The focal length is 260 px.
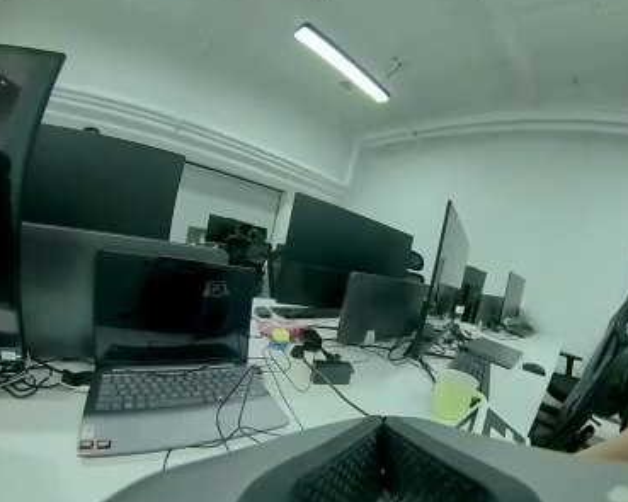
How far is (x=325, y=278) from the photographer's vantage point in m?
0.902

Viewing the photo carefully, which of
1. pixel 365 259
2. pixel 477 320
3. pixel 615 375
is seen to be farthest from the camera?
pixel 477 320

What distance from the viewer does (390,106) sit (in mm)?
3192

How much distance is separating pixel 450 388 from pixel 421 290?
0.553 m

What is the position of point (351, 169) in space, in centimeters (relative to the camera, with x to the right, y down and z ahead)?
(53.5, -125.5, 389.6)

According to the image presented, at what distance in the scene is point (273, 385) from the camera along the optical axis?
0.493m

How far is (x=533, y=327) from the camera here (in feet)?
5.577

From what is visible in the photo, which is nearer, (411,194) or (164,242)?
(164,242)

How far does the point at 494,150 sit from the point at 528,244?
3.796ft

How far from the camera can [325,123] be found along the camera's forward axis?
11.839 ft

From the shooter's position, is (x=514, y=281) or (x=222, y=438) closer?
(x=222, y=438)

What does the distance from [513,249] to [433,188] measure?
122.1 centimetres

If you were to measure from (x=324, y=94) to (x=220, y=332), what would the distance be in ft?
11.964

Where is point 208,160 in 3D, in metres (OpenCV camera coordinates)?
(-1.324, -1.127, 3.227)

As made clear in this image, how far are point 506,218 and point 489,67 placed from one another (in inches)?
63.66

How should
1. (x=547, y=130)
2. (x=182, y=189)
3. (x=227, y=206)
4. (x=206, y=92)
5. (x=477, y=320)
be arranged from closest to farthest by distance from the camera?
1. (x=477, y=320)
2. (x=547, y=130)
3. (x=206, y=92)
4. (x=182, y=189)
5. (x=227, y=206)

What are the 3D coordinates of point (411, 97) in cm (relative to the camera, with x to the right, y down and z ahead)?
(110.6, -197.2, 291.4)

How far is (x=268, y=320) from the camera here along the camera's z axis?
92.9cm

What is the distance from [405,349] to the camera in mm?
787

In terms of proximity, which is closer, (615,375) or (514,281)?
(615,375)

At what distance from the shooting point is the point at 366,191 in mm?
3675

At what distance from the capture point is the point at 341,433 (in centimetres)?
8.1

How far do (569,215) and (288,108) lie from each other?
11.278 ft
